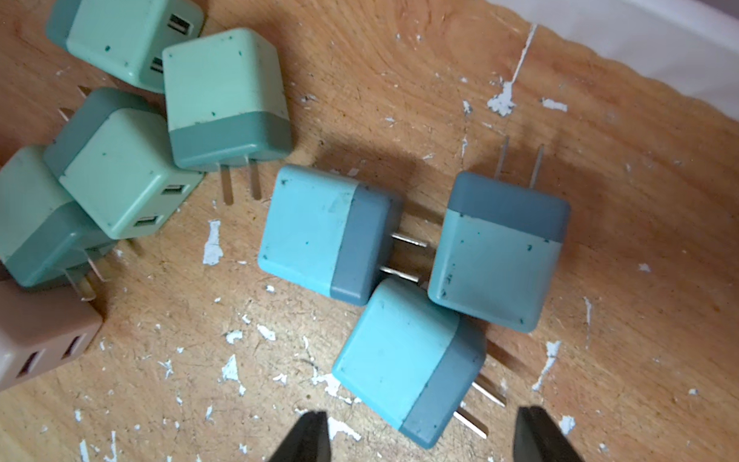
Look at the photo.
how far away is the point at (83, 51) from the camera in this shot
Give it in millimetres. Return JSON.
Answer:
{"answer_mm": 177}
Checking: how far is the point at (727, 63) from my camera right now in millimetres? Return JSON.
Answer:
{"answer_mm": 90}
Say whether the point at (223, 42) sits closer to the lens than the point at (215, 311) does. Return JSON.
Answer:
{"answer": true}
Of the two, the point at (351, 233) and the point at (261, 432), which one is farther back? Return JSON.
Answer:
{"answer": "point at (261, 432)"}
